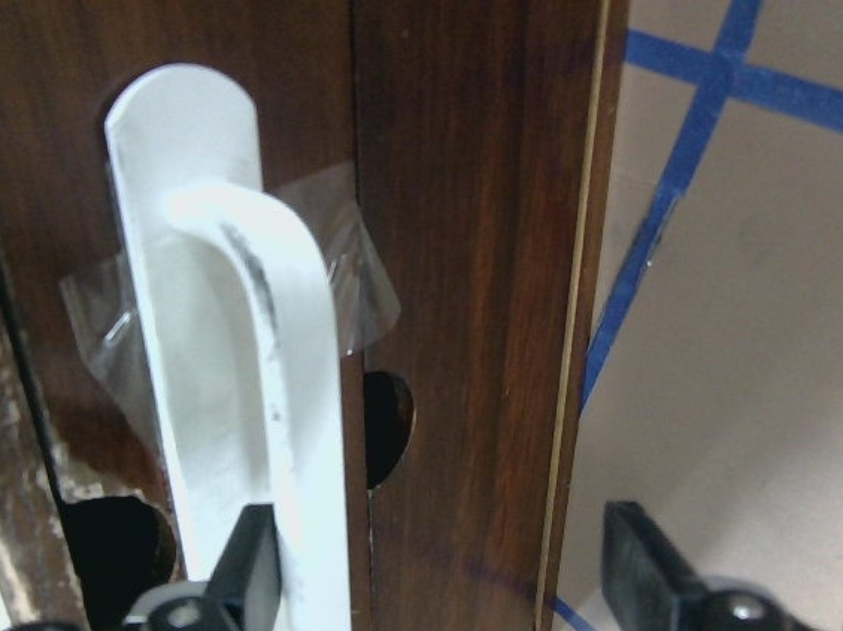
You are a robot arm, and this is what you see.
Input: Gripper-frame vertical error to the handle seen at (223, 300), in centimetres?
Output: Nudge it 5.3 centimeters up.
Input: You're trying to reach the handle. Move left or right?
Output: For the handle, it's left.
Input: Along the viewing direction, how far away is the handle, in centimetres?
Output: It's 13.9 centimeters away.
